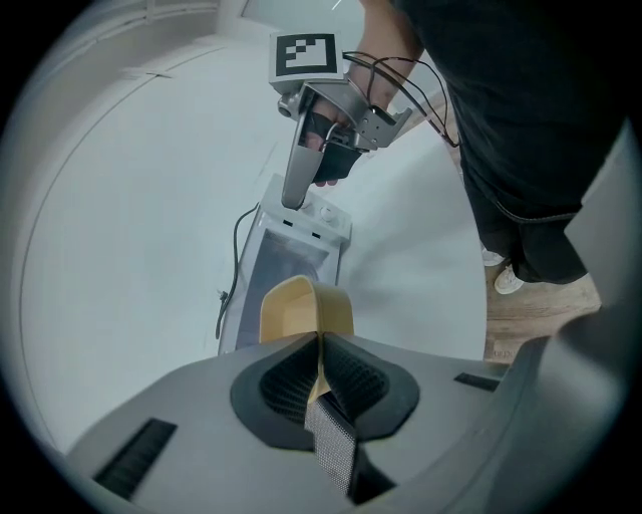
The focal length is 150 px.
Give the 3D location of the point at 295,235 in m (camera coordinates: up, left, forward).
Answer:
(0.052, 0.063, 0.357)

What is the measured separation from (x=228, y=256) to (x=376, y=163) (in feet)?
2.068

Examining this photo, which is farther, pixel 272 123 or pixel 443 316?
pixel 272 123

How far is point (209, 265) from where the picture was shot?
1.607ft

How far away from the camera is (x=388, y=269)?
304 millimetres

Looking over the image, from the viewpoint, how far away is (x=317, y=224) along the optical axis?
1.185 ft

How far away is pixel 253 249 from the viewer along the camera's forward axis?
0.298 meters

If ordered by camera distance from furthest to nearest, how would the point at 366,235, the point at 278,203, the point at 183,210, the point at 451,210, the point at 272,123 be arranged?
1. the point at 272,123
2. the point at 183,210
3. the point at 366,235
4. the point at 278,203
5. the point at 451,210

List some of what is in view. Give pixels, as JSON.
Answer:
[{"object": "container", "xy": [307, 307]}]

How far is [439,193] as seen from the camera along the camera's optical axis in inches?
10.00

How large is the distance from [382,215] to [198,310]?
2.217 ft

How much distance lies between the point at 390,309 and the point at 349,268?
0.154 m

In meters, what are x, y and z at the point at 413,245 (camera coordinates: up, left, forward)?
(0.023, -0.184, 0.276)

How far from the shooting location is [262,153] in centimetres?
67.0

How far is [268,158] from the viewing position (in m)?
0.685

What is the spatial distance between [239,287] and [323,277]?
207 millimetres

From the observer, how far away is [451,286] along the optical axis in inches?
7.92

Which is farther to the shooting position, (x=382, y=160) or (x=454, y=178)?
(x=382, y=160)
